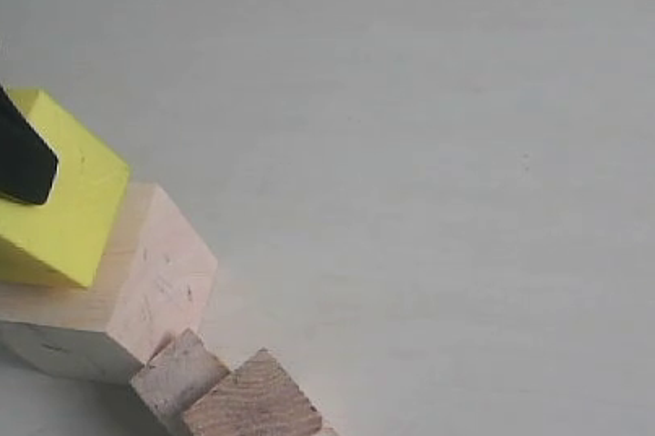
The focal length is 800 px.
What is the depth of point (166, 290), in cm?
39.4
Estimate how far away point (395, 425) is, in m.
0.380
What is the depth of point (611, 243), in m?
0.394
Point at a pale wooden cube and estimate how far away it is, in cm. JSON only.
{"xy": [98, 334], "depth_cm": 35.3}
